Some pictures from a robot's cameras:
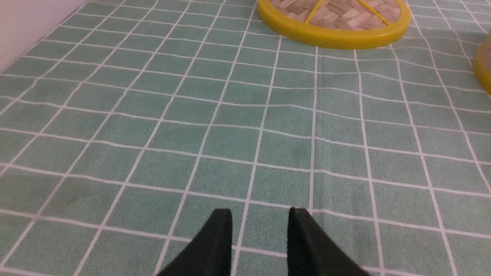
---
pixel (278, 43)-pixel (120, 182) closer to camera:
pixel (120, 182)
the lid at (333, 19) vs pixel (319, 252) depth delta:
36.6 cm
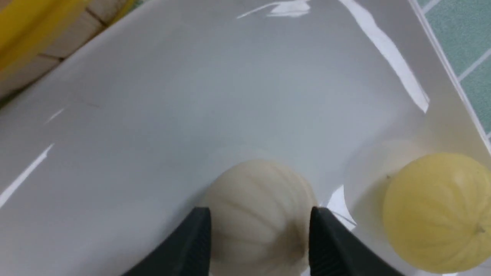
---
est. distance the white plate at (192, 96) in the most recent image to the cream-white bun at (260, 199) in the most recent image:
5.0 cm
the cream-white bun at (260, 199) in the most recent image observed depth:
13.2 cm
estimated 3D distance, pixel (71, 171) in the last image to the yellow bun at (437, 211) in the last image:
14.6 cm
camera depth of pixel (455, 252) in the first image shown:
24.0 cm
